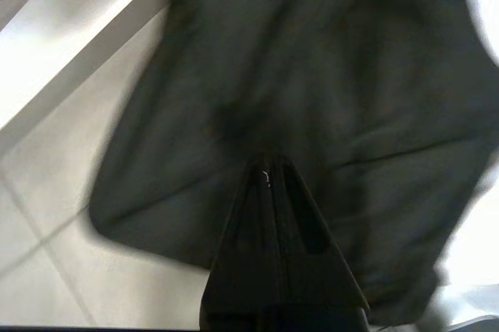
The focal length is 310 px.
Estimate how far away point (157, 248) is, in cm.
28.8
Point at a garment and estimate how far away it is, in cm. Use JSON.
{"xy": [297, 94], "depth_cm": 26.1}
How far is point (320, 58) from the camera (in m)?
0.258
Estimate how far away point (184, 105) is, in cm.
28.4
